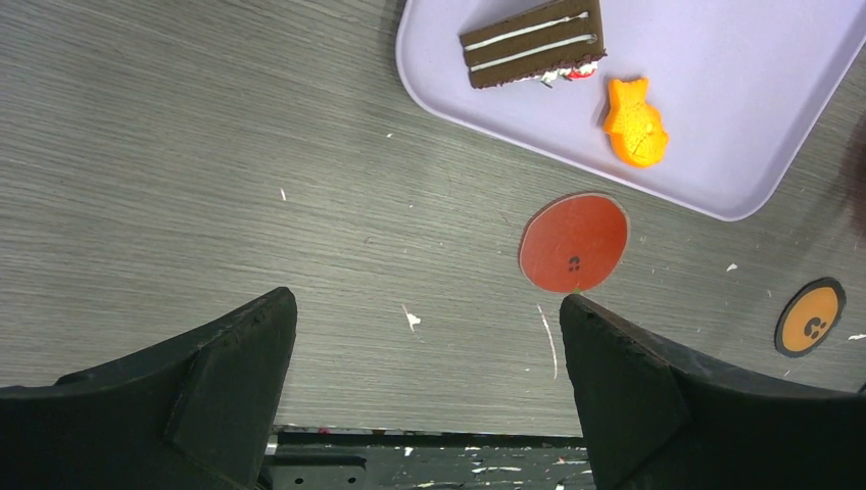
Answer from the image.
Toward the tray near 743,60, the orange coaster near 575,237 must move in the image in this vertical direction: up.
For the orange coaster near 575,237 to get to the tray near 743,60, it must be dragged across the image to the right.
